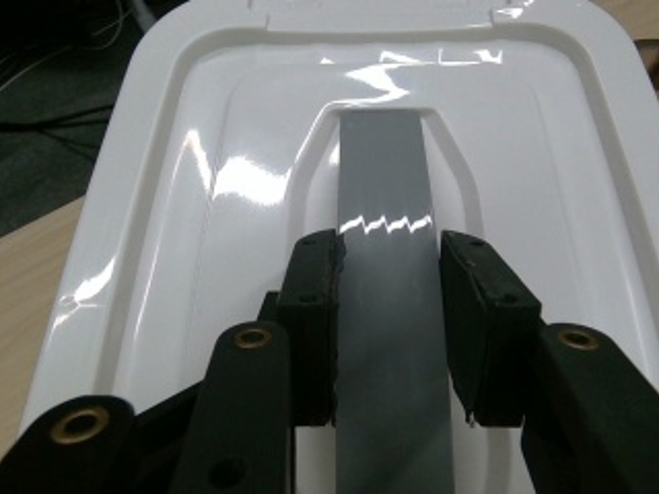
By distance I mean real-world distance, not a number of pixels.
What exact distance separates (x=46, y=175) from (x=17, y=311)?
119.5cm

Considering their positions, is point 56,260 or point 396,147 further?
point 56,260

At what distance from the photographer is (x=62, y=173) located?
1.355 m

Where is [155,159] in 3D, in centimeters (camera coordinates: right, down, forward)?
(-5.3, -2.7, 13.9)

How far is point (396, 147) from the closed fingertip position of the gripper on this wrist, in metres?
0.037

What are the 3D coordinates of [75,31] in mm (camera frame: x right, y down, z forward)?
(-919, -779, 1656)

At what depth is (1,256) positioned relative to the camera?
39.0 cm

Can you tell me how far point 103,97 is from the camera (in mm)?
1535

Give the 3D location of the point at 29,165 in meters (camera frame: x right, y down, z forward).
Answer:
(-0.903, -0.245, 1.388)

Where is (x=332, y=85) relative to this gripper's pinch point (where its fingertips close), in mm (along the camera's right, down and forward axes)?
(-14, -63, 39)

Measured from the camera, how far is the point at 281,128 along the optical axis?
0.145 m

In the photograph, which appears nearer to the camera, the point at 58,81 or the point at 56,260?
the point at 56,260

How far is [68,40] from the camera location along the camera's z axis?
1682 millimetres

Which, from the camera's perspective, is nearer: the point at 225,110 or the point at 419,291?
the point at 419,291

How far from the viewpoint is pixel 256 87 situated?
0.157 m

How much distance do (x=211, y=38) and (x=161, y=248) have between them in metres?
0.088

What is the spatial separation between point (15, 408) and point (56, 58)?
1776 mm

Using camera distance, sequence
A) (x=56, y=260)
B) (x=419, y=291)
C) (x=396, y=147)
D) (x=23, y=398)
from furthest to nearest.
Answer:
(x=56, y=260) > (x=23, y=398) > (x=396, y=147) > (x=419, y=291)

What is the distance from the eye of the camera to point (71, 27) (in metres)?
1.643

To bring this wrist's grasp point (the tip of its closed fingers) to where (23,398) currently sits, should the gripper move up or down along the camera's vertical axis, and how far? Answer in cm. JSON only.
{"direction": "down", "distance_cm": 9.7}

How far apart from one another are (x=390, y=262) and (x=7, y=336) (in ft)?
1.166

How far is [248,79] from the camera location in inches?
6.32

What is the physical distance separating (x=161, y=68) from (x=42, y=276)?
289mm

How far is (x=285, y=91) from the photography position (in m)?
0.154

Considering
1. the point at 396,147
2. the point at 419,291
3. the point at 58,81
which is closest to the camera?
the point at 419,291

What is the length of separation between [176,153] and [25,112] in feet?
5.717
